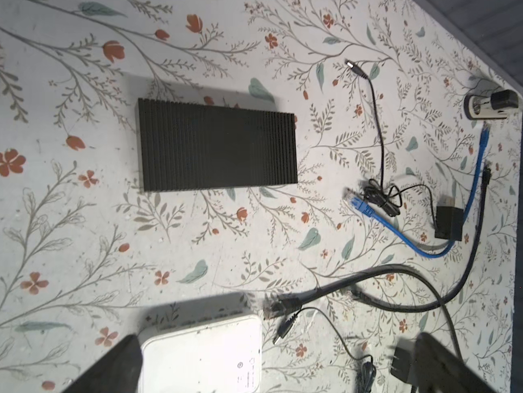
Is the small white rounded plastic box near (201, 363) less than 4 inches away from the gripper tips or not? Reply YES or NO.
NO
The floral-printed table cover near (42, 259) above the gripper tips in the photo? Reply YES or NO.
YES
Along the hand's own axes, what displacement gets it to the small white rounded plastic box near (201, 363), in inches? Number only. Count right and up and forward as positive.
-2.4, -5.3, 3.3
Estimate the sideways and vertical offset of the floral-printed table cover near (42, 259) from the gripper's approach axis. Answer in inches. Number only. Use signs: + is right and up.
-6.5, -1.5
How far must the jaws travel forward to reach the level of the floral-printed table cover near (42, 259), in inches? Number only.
3.7
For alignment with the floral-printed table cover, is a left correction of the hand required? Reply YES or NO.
YES
